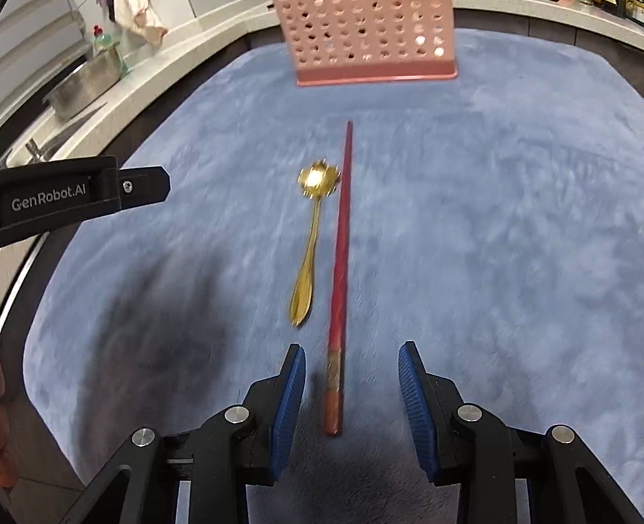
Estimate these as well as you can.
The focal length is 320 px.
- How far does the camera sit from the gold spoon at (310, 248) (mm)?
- roughly 189mm
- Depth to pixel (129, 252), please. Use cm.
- roughly 24.3cm
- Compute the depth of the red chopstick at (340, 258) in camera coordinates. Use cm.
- roughly 17.6cm
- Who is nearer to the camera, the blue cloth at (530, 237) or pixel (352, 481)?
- pixel (352, 481)
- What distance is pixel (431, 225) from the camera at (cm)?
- roughly 17.6cm
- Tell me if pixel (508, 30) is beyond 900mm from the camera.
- nope
